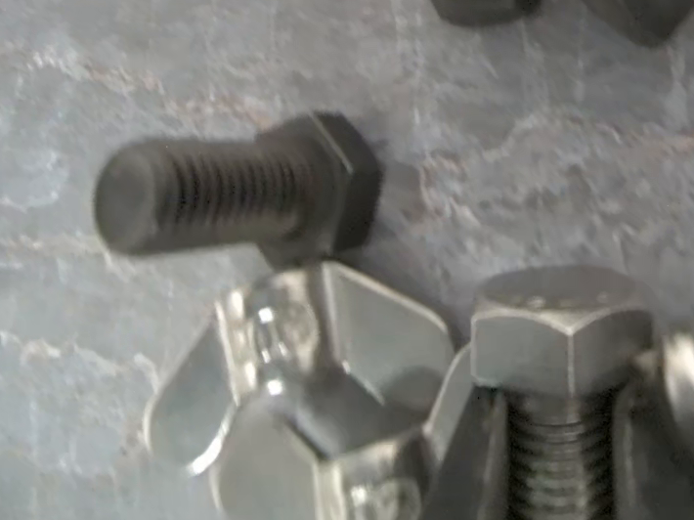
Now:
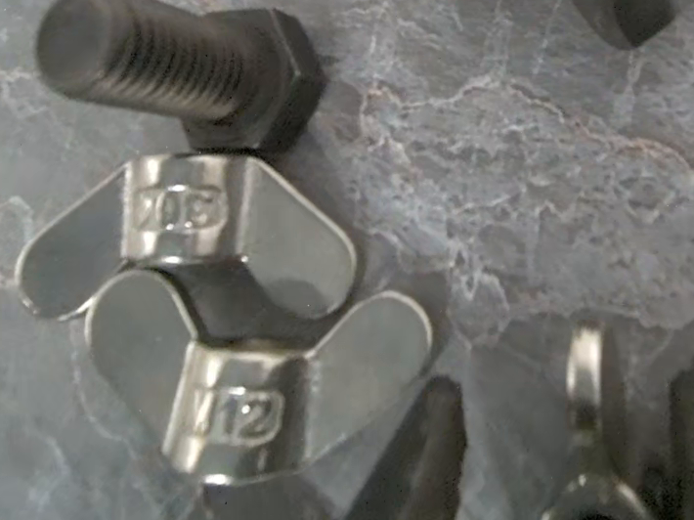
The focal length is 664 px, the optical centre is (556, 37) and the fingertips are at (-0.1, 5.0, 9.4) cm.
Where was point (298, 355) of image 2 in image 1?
[416, 433]
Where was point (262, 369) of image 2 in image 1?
[387, 462]
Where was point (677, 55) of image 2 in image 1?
out of view
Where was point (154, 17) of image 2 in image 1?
[194, 156]
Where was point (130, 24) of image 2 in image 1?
[171, 172]
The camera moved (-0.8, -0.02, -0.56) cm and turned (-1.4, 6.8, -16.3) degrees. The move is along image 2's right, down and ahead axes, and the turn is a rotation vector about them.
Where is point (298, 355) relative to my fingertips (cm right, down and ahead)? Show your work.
In image 1: (416, 433)
Lens distortion: small, but non-square pixels can throw off triangulation
Depth by eye ≈ 10.4 cm
Right of the camera ≈ -4.1 cm
Down from the camera ≈ 4.7 cm
From the fingertips = (right, down, depth) − fingertips = (-4.1, 4.7, 10.4) − (-0.1, 5.0, 9.4) = (-4.0, -0.3, 1.0) cm
Between the fingers? maybe
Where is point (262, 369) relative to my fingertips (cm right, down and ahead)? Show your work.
In image 1: (387, 462)
Lens distortion: small, but non-square pixels can throw off triangulation
Depth by eye ≈ 10.2 cm
Right of the camera ≈ -4.6 cm
Down from the camera ≈ 4.8 cm
From the fingertips = (right, down, depth) − fingertips = (-4.6, 4.8, 10.2) − (-0.1, 5.0, 9.4) = (-4.5, -0.2, 0.8) cm
Between the fingers? maybe
